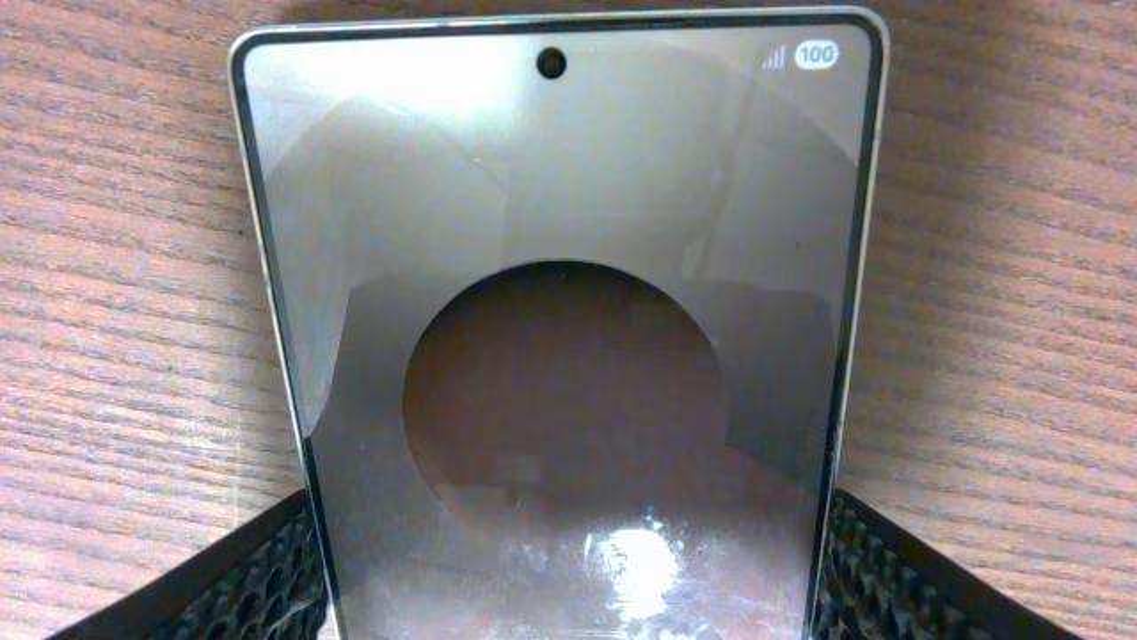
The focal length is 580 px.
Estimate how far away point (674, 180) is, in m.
0.076
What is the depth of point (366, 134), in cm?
7.5
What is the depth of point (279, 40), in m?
0.074
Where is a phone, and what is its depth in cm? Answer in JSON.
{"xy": [562, 189], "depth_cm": 7.6}
